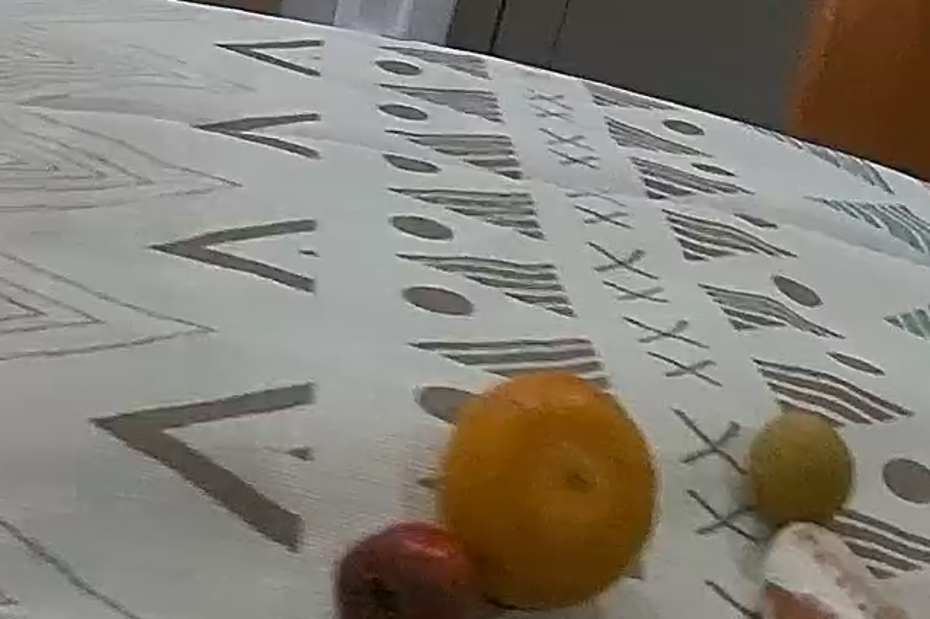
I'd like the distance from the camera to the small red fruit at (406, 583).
17.8 centimetres
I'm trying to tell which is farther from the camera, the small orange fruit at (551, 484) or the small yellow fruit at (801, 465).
the small yellow fruit
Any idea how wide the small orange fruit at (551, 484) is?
3.9 centimetres
